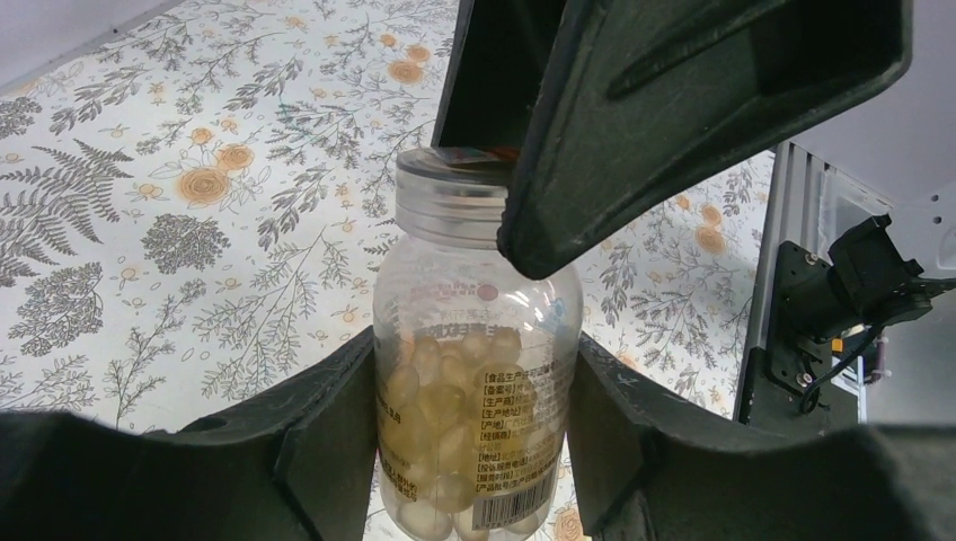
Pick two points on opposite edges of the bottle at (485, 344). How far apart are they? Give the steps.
True size ≈ 4.6 cm
Opposite edges: (375, 344), (576, 344)
Size in pixels = 576 - 375 = 201 px
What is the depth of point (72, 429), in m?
0.037
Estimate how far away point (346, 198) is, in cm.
45.5
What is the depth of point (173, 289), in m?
0.372
